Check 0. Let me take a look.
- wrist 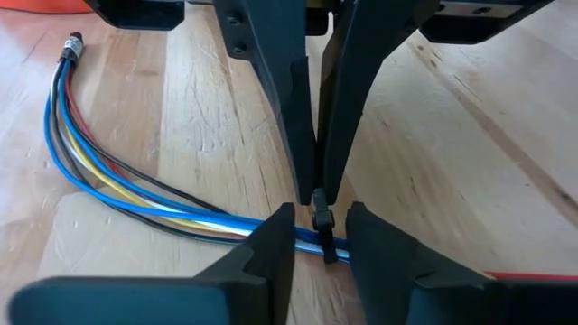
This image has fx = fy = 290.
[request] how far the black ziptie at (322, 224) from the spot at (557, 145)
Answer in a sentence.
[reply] The black ziptie at (322, 224) and the spot at (557, 145) are 131 millimeters apart.
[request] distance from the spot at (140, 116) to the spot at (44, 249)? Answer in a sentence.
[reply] The straight-line distance between the spot at (140, 116) and the spot at (44, 249) is 84 millimeters.
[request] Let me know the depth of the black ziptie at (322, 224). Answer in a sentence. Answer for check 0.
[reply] The distance between the lens and the black ziptie at (322, 224) is 104 millimeters.
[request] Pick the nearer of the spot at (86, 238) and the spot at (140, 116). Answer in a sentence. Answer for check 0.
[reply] Measured from the camera, the closer of the spot at (86, 238) and the spot at (140, 116) is the spot at (86, 238).
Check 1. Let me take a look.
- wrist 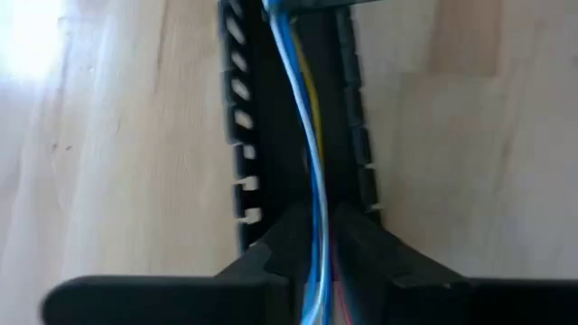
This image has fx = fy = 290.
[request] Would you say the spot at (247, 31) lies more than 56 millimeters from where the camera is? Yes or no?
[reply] Yes.
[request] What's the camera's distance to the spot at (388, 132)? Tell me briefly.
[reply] The camera depth at the spot at (388, 132) is 141 millimeters.
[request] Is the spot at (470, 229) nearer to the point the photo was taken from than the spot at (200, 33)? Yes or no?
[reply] Yes.
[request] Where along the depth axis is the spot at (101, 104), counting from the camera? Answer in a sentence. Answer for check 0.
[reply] From the lens, the spot at (101, 104) is about 180 millimeters away.
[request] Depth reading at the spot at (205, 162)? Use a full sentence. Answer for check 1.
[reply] The distance between the camera and the spot at (205, 162) comes out to 157 millimeters.
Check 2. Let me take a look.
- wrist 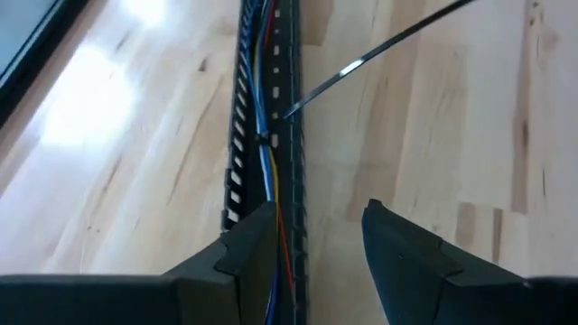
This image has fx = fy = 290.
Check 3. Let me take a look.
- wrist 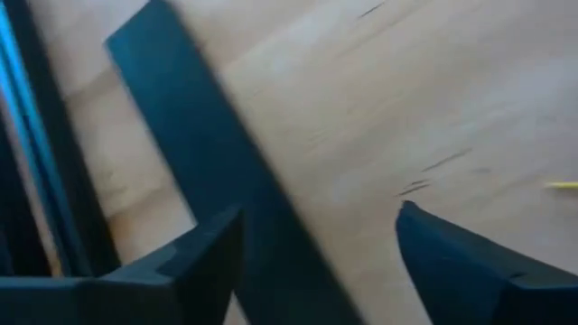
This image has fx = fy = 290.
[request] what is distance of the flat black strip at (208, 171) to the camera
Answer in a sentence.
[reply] By my estimate, the flat black strip at (208, 171) is 166 millimeters from the camera.
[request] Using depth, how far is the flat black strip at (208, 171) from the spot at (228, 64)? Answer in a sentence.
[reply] The distance of the flat black strip at (208, 171) from the spot at (228, 64) is about 64 millimeters.
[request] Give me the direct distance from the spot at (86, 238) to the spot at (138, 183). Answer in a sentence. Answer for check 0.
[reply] In the real scene, the spot at (86, 238) and the spot at (138, 183) are separated by 31 millimeters, point to point.
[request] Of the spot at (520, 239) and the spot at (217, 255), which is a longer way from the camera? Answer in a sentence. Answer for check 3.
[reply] Of the pair the spot at (520, 239) and the spot at (217, 255), the one farther out is the spot at (520, 239).
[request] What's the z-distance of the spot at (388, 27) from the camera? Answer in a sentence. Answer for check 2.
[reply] The photo places the spot at (388, 27) at a depth of 277 millimeters.
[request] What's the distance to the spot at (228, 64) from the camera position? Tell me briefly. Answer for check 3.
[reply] The camera depth at the spot at (228, 64) is 170 millimeters.
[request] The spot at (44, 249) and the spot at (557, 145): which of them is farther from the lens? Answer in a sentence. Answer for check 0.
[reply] Depth comparison of the spot at (44, 249) and the spot at (557, 145): the farther is the spot at (557, 145).
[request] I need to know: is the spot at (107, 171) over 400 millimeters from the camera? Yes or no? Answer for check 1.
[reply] No.
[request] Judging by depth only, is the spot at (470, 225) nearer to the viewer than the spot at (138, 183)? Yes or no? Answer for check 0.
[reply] Yes.
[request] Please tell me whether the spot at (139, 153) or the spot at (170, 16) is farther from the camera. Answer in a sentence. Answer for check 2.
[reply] Between the spot at (139, 153) and the spot at (170, 16), the more distant from the lens is the spot at (170, 16).
